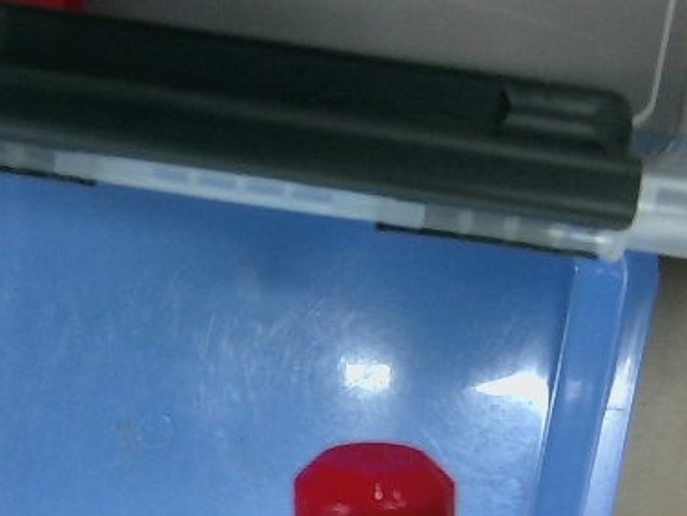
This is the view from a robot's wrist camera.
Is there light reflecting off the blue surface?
Yes, there are bright white reflections on the blue surface.

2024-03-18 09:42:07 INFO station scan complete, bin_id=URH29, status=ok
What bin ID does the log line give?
The log line gives the bin ID as URH29.

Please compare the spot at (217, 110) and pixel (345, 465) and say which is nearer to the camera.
pixel (345, 465)

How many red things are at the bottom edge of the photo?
Just one.

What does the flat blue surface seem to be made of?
It seems to be made of shiny, lightly scratched plastic.

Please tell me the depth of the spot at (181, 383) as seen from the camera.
about 364 millimeters

